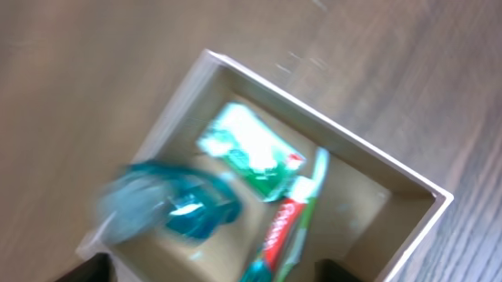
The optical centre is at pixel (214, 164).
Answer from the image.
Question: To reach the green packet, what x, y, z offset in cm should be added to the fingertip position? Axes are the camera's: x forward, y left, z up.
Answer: (18.5, -2.4, 5.7)

